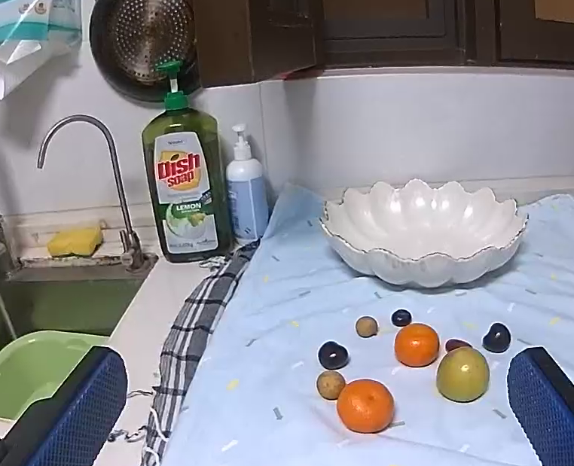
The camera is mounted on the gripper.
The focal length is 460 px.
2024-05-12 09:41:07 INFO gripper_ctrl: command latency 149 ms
Input: Order the spot at pixel 250,349 and the white scalloped bowl at 422,232 by distance to the camera: which is closest? Use a full sentence.
Output: Measured from the camera, the closer of the spot at pixel 250,349 and the white scalloped bowl at 422,232 is the spot at pixel 250,349.
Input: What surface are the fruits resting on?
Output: They are on a light blue cloth with small colored flecks.
Input: Estimate depth: the spot at pixel 68,178. Use a full sentence.
Output: The depth at the spot at pixel 68,178 is 787 millimeters.
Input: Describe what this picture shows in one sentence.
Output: Small fruits, including two orange ones and a yellow-green one, lie on a light blue cloth in front of a white scalloped bowl, with a sink and a bottle of dish soap to the left.
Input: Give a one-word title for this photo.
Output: Kitchen
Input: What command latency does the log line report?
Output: 149 ms
